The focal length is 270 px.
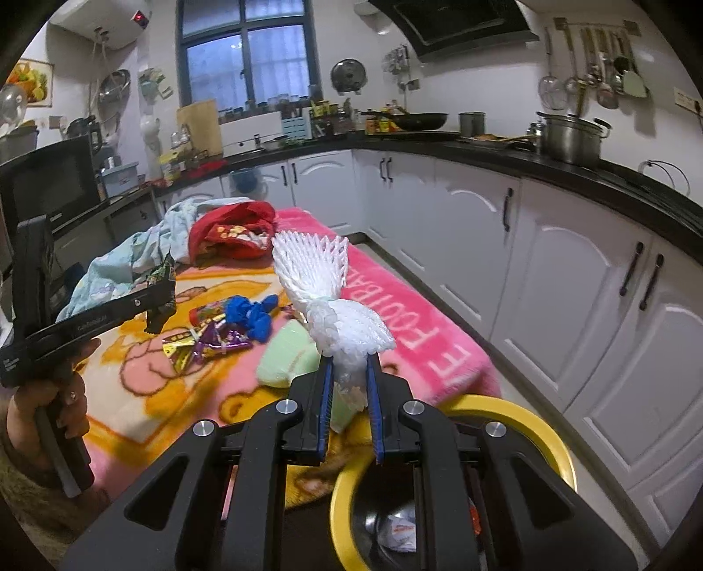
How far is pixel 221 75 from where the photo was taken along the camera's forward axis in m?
1.497

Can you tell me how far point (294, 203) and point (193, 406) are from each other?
1.492 metres

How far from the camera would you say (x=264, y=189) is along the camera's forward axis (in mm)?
1478

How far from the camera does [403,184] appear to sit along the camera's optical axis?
3.794 feet

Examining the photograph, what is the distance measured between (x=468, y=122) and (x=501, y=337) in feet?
3.076

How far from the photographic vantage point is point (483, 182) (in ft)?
2.293

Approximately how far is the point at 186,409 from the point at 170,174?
6.476 ft

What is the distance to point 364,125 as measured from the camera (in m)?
1.871

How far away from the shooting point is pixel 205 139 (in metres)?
1.576

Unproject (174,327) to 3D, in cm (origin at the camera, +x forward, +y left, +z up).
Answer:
(38.9, 30.0, -6.6)

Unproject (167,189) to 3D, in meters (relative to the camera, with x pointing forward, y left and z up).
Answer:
(1.236, 1.062, 0.579)

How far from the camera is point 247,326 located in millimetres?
352

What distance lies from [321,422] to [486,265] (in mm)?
872

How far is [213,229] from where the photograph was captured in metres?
0.521

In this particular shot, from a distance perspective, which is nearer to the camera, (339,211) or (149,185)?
(149,185)

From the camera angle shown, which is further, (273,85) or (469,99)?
(273,85)

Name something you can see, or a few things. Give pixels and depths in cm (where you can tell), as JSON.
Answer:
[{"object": "white foam net", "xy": [325, 286]}, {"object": "pale green sponge", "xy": [286, 356], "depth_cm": 27.1}, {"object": "yellow bin", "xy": [519, 417], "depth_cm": 25.2}, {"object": "red cloth", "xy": [233, 233], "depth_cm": 51.2}, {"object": "red tube", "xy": [207, 312], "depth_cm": 37.8}, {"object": "blue wad", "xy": [253, 312], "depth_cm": 35.9}]

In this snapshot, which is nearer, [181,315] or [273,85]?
[181,315]
